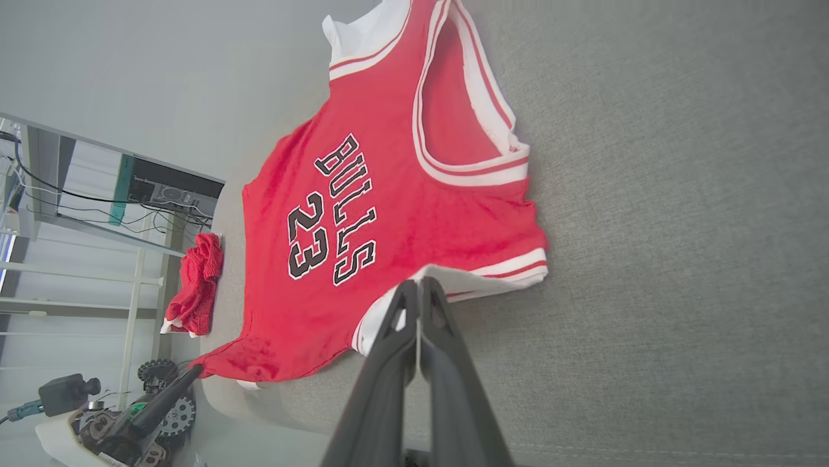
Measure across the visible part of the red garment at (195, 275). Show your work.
Real size ≈ 18.2 cm
Edges: (185, 331), (204, 233)
Size in pixels = √((204 - 185)² + (331 - 233)²) = 100 px
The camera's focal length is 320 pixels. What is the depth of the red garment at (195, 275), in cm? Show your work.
Depth = focal length × real size / size in pixels = 320 × 18.2 / 100 = 58.2 cm
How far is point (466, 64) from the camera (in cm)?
24.5
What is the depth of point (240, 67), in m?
0.716
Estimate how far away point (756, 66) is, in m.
0.135
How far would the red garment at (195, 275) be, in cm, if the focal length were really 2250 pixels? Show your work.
Depth = focal length × real size / size in pixels = 2250 × 18.2 / 100 = 409.5 cm
